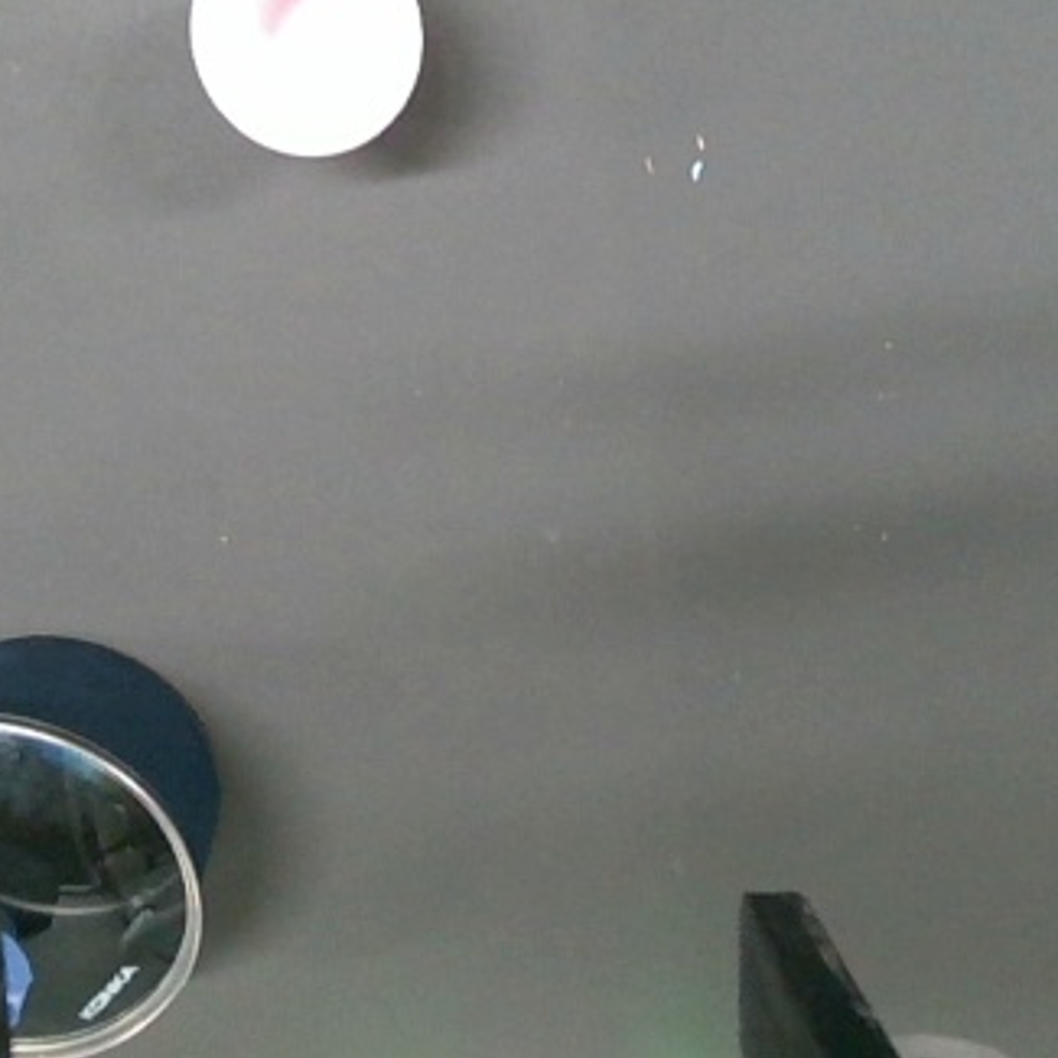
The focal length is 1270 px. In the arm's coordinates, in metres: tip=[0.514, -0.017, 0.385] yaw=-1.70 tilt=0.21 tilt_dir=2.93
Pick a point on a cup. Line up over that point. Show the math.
Cup: pixel (310, 37)
Where the gripper would land: (447, 380)
Gap right in the picture: about -0.047 m
Gap up in the picture: about 0.135 m
Picture right, in the arm's axes = (cos(yaw), sin(yaw)) = (cos(-1.70), sin(-1.70)) = (-0.129, -0.992)
Picture up, in the arm's axes = (-sin(yaw), cos(yaw)) = (0.992, -0.129)
Move = gap right * picture right + gap up * picture up = -0.047 * (-0.129, -0.992) + 0.135 * (0.992, -0.129) = (0.140, 0.029) m
Goal = tip + move = (0.514, -0.017) + (0.140, 0.029) = (0.654, 0.012) m
Length of the move = sqrt(0.140^2 + 0.029^2) = 0.143 m
Lined up already (within 0.02 m)? 0.143 >= 0.02, so no
